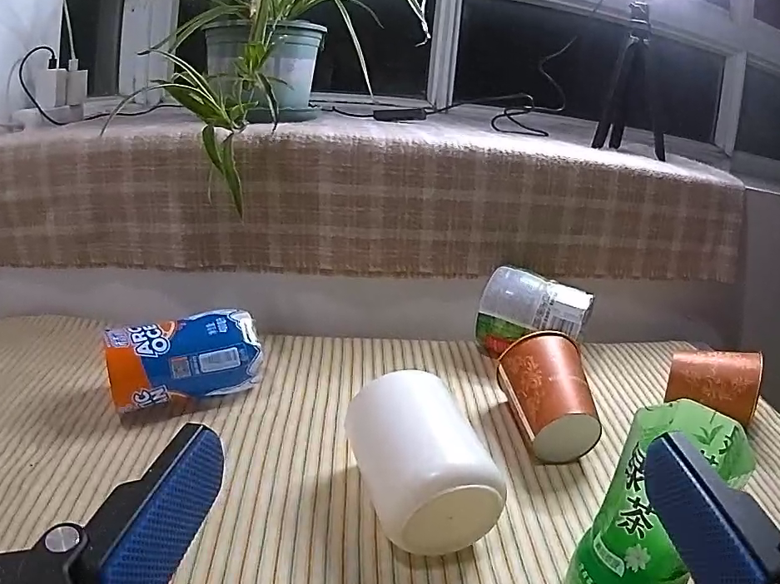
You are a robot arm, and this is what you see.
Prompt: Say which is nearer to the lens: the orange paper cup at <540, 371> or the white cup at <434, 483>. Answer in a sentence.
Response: The nearer to the camera, of the orange paper cup at <540, 371> and the white cup at <434, 483>, is the white cup.

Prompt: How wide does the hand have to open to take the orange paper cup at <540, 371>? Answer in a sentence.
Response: The breadth of the orange paper cup at <540, 371> is about 5.9 cm.

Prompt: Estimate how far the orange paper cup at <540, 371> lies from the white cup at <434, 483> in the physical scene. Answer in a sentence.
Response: The direct distance between the white cup at <434, 483> and the orange paper cup at <540, 371> works out to 15.2 cm.

